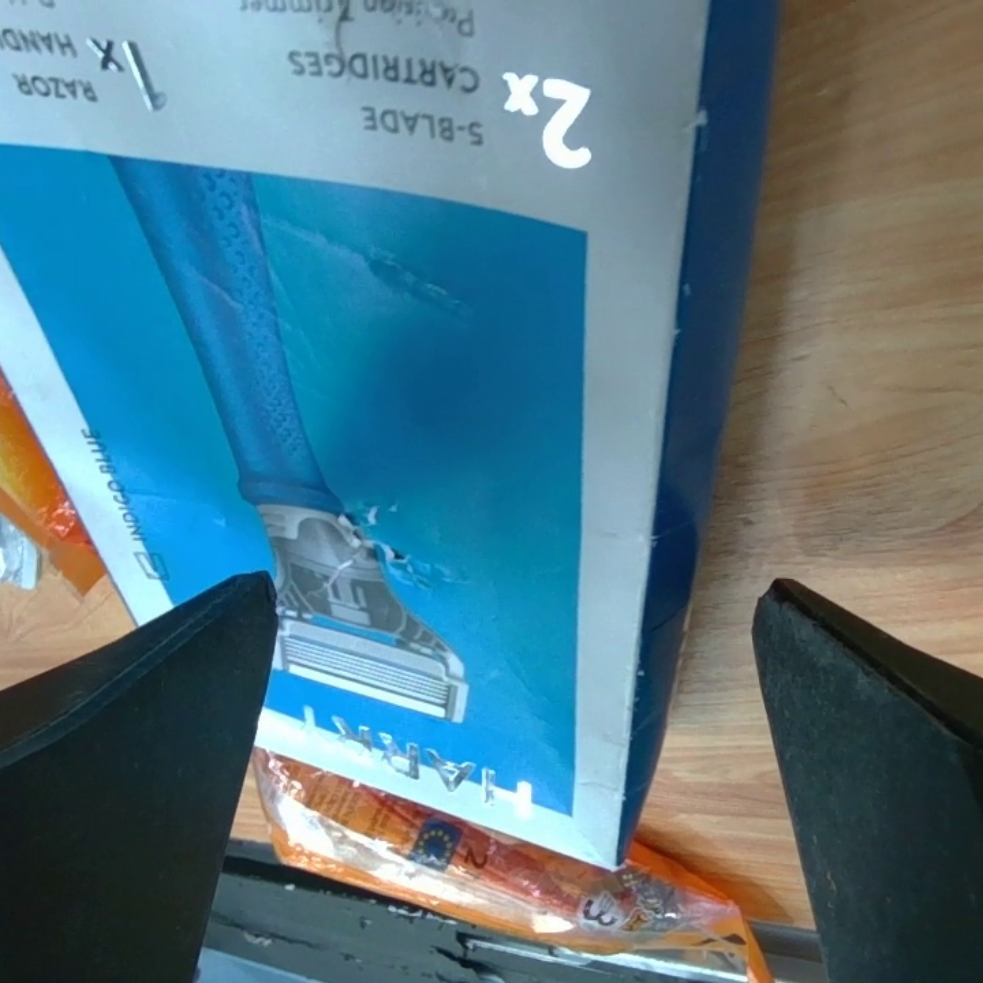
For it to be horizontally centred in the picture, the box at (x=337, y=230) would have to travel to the right.
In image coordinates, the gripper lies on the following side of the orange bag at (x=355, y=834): right.
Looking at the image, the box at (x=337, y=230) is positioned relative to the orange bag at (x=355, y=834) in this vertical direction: up.
